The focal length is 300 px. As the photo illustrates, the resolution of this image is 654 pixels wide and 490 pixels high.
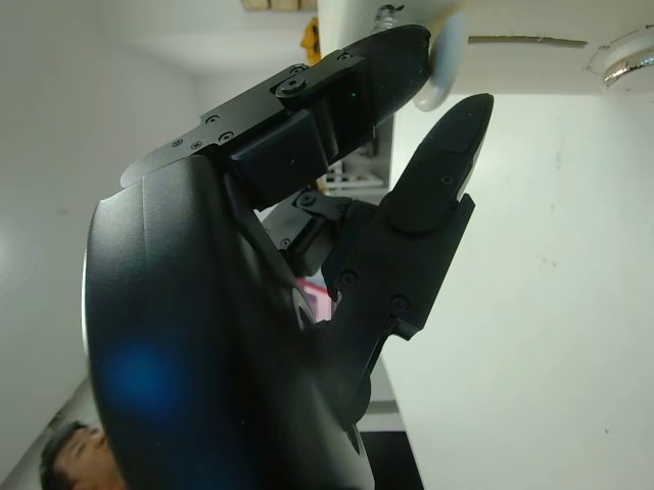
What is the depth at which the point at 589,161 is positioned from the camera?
0.643 feet
